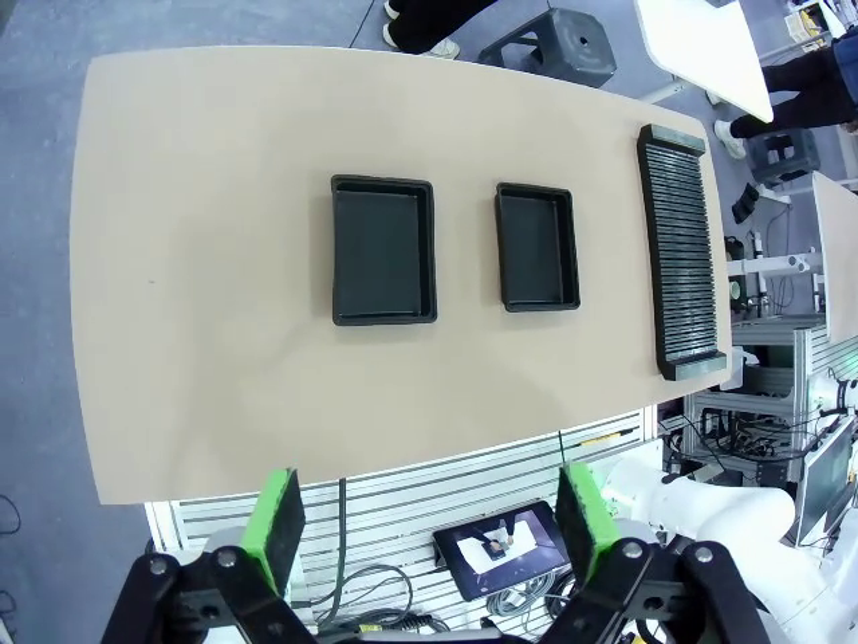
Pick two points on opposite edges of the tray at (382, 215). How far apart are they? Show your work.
True span: about 12.9 cm
Edge pixels: (336, 251), (434, 250)
Apparent span = sqrt((434 - 336)^2 + (251 - 250)^2) = 98 px
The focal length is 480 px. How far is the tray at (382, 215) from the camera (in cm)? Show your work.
Depth = focal length * true span / apparent span = 480 * 12.9 / 98 = 63.2 cm
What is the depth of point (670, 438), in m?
2.025
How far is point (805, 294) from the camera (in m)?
2.786
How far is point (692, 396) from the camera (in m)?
1.966
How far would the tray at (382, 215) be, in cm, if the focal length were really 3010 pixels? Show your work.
Depth = focal length * true span / apparent span = 3010 * 12.9 / 98 = 396.2 cm
